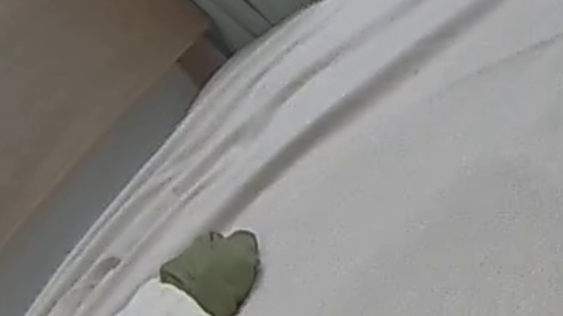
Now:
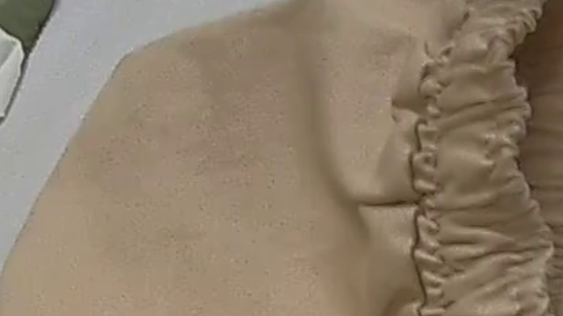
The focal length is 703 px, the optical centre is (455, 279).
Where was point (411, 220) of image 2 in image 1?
moved
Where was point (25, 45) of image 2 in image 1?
out of view
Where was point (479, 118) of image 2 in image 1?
moved
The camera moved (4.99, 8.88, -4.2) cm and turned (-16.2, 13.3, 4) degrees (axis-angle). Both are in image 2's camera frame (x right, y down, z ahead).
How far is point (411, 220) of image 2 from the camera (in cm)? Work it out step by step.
Match in image 1: it moved, so can't triangulate
Depth by eye: about 13.7 cm
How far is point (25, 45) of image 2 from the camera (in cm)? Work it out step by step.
Match in image 1: out of view, so can't triangulate
Depth by eye: about 44.4 cm
